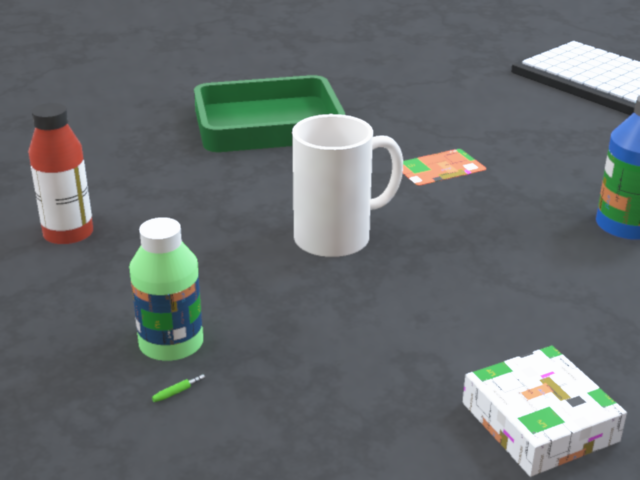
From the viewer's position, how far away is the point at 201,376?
731 mm

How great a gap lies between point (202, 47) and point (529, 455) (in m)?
0.862

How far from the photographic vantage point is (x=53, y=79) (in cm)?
123.8

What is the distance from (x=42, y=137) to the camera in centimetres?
85.2

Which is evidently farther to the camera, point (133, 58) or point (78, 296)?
point (133, 58)

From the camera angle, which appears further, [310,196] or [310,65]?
[310,65]

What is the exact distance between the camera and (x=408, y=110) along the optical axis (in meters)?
1.160

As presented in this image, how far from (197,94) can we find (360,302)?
42.0cm

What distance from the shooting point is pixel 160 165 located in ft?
3.399

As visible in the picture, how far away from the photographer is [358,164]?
842 mm

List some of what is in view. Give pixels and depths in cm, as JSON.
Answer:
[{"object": "bottle", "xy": [166, 293], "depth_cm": 72.2}]

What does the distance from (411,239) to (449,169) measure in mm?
150

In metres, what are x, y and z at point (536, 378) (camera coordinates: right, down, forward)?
(0.156, 0.100, 0.694)

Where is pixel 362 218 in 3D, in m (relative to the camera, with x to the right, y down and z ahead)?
(0.039, -0.020, 0.877)

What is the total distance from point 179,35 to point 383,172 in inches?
19.55

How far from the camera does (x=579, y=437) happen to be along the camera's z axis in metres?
0.654

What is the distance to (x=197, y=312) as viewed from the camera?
0.752 metres

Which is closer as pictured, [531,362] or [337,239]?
[531,362]
